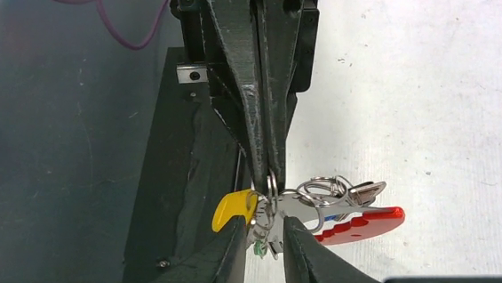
Measure the gap from the fingertips to the yellow key. Report lengths in mm. Answer in a sentence. From the end effector fingertips to the yellow key it is 20 millimeters.
Measure the gap from the fingertips to the red grip. Report lengths in mm. Answer in a sentence. From the end effector fingertips to the red grip it is 58 millimeters.
